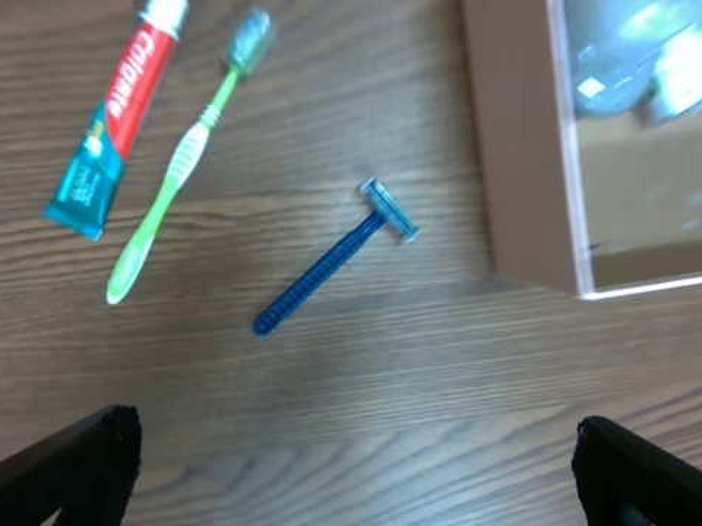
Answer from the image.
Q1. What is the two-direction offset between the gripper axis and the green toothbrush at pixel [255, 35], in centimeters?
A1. 5.5 cm left; 7.1 cm up

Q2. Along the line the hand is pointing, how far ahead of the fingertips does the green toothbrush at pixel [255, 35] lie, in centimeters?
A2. 21.6 cm

